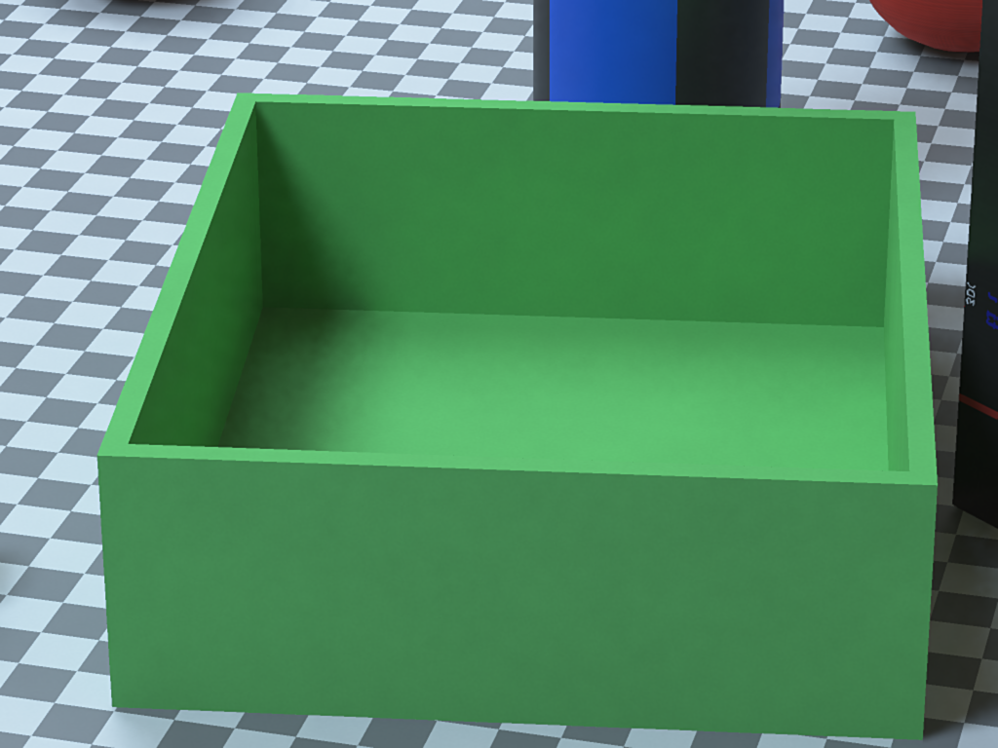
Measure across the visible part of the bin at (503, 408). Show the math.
True span ≈ 17.4 cm
Edges: (120, 393), (933, 426)
Apparent span = √((933 − 120)² + (426 − 393)²) = 814 px
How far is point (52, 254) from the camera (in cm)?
99.0
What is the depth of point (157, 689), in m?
0.78
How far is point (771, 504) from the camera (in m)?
0.74
